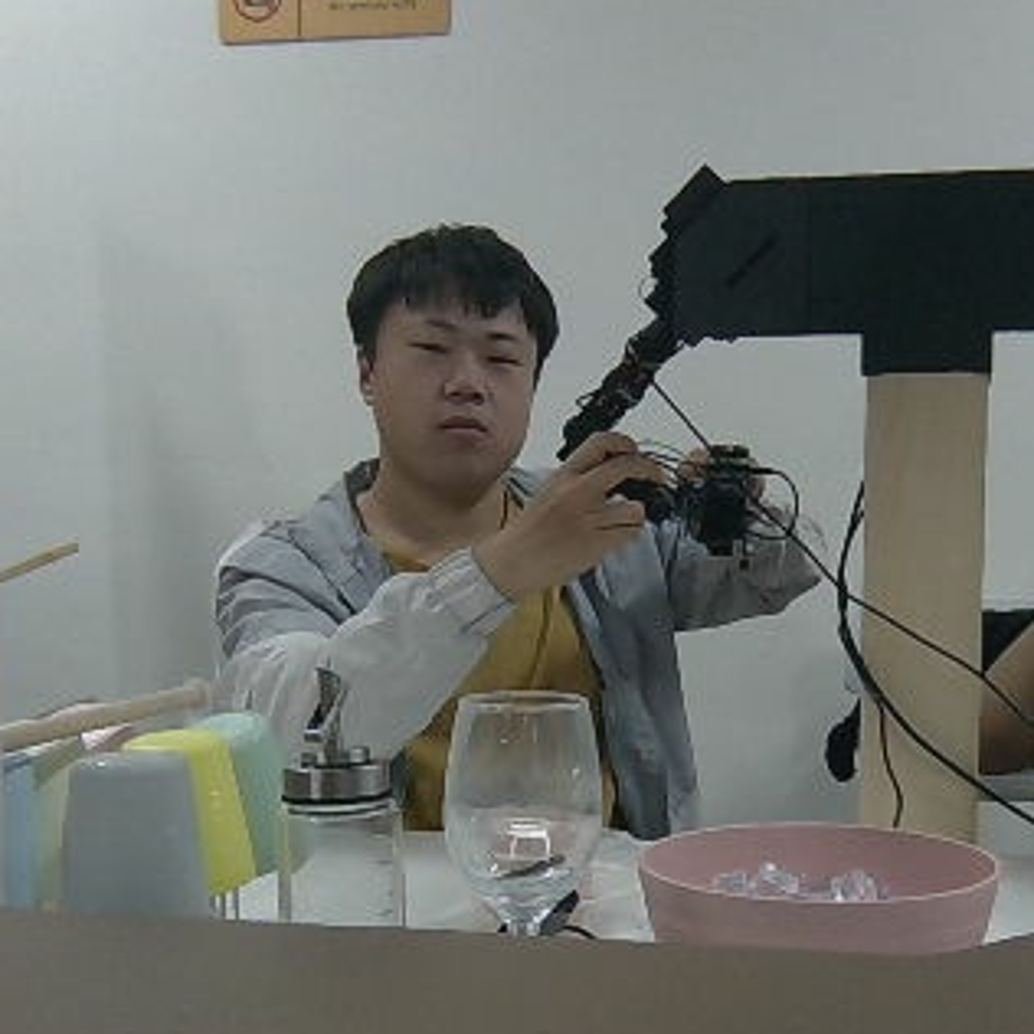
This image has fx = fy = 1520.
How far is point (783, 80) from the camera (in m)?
2.423
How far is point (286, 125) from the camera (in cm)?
251.8
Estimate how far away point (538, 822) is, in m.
0.724
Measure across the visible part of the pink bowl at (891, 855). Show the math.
Actual size ≈ 18.0 cm
Edges: (638, 876), (991, 896)
Size in pixels = sqrt((991 - 638)^2 + (896 - 876)^2) = 354 px
